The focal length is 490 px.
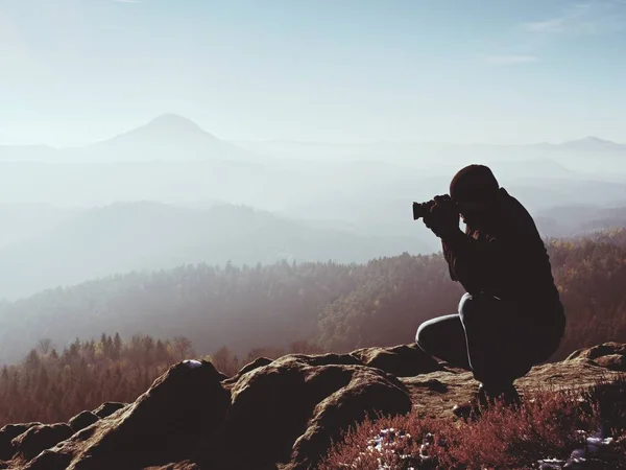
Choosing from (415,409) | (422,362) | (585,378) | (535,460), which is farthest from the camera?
(422,362)

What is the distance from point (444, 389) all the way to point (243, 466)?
4026mm

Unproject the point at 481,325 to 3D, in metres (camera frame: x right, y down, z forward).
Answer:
(2.06, 1.11, 5.95)

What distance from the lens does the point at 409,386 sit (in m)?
9.09

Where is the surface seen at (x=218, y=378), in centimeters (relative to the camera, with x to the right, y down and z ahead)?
(-176, 268, 908)

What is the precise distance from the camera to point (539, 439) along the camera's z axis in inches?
195

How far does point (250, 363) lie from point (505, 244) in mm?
7040

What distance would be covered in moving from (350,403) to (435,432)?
63.6 inches

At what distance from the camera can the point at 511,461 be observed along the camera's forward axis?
4.78 metres

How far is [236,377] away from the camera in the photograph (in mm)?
10195

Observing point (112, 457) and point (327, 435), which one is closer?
point (327, 435)

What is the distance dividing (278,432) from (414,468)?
9.50ft

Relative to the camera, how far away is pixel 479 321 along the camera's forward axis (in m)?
5.96

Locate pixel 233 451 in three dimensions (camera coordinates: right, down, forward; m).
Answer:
(-1.19, 3.22, 7.21)

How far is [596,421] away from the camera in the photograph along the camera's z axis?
5.04 m

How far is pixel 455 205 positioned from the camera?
568 centimetres

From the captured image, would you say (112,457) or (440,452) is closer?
(440,452)

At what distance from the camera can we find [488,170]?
5.80 meters

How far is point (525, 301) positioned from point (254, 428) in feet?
14.8

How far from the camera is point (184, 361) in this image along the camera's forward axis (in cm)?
880

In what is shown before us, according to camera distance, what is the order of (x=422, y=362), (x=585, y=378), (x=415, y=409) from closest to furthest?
(x=415, y=409)
(x=585, y=378)
(x=422, y=362)

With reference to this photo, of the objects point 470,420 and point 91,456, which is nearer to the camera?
point 470,420

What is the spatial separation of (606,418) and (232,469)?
4.73 m
